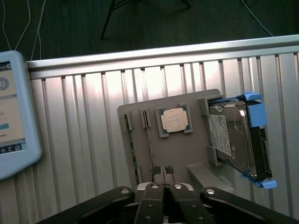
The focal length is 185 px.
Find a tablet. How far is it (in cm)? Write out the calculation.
Location: (11, 117)
Endpoints: (21, 53), (21, 170)
Size in the image = 170 − 53 = 117 px
Physical size ≈ 21.6 cm
Distance from the camera = focal length × physical size / size in the image = 185 × 21.6 / 117 = 34.2 cm
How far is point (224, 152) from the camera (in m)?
0.292
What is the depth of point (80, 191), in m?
0.369
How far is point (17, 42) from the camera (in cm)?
119.3
